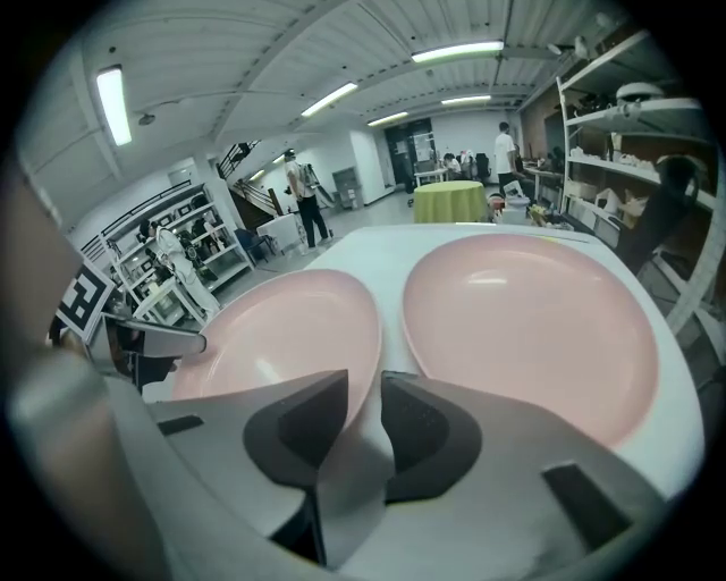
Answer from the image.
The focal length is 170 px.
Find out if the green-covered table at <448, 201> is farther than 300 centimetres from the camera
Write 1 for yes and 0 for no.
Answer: 0
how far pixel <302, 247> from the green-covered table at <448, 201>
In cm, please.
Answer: 281.2 centimetres
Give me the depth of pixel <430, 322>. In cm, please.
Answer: 15.6 centimetres
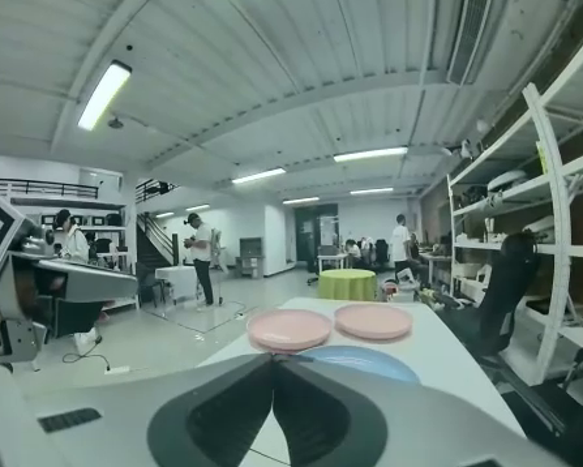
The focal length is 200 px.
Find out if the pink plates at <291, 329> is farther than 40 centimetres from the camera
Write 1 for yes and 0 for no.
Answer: 1
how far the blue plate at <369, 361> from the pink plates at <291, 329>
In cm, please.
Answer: 26.0 centimetres
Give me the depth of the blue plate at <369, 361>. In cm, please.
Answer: 34.7 centimetres
